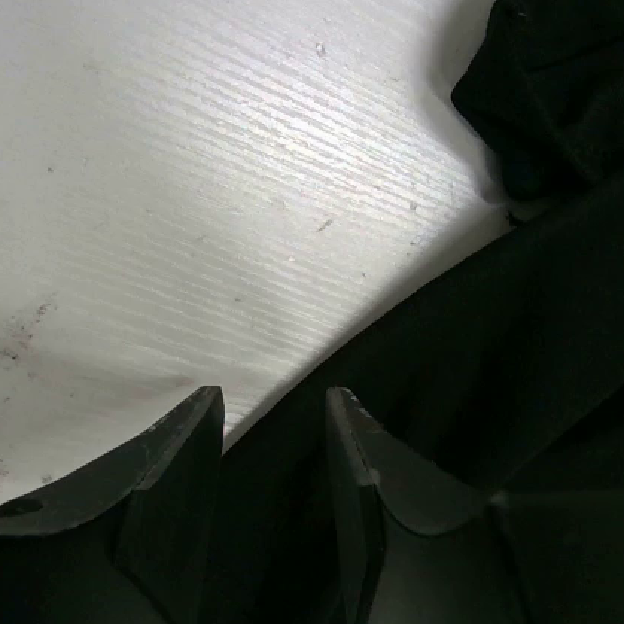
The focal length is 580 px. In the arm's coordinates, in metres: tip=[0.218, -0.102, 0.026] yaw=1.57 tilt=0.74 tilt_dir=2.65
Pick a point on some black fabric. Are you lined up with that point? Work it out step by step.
Black fabric: at (599, 313)
Going straight down, the gripper lands at: (247, 379)
Offset right in the picture: about 0.109 m
Offset up in the picture: about 0.014 m
Picture right, in the arm's axes = (cos(yaw), sin(yaw)) = (cos(1.57), sin(1.57)) = (0.001, 1.000)
Picture up, in the arm's axes = (-sin(yaw), cos(yaw)) = (-1.000, 0.001)
Move = offset right * picture right + offset up * picture up = 0.109 * (0.001, 1.000) + 0.014 * (-1.000, 0.001) = (-0.014, 0.109) m
Target = tip + move = (0.218, -0.102) + (-0.014, 0.109) = (0.204, 0.007) m
Distance to move = sqrt((-0.014)^2 + 0.109^2) = 0.110 m
Lined up (within 0.02 m)? 0.110 >= 0.02, so no
